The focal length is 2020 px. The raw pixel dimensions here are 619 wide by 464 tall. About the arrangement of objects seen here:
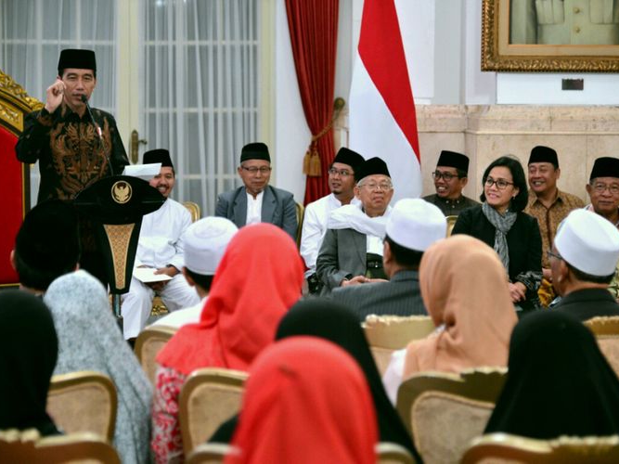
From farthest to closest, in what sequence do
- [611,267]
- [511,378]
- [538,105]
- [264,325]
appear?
[538,105] > [611,267] > [264,325] > [511,378]

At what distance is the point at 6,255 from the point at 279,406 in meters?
9.18

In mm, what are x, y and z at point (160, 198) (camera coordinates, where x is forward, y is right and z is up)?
(8271, -611, 139)

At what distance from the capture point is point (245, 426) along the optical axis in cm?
255

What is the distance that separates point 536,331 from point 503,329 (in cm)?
90

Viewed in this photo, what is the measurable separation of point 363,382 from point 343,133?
42.1ft

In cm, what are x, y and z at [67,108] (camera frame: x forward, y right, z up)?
(878, -105, 54)

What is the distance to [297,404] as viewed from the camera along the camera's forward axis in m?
2.41

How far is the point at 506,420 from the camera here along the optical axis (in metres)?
3.77

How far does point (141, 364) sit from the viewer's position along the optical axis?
5.56 metres

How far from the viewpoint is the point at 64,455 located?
3597mm

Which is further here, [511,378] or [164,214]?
[164,214]

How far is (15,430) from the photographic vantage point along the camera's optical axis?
3.60 m

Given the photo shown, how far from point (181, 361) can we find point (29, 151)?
4.07 meters

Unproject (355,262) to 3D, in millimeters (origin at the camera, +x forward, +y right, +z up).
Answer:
(9987, 229, -149)

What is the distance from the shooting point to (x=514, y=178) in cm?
959

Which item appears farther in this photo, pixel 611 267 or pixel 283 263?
pixel 611 267

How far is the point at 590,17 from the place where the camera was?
13.6 meters

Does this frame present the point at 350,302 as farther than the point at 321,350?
Yes

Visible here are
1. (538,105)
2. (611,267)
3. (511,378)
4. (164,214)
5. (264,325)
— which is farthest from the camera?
(538,105)

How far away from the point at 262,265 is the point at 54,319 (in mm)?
497

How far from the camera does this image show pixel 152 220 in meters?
11.3

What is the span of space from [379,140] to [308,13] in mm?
3099
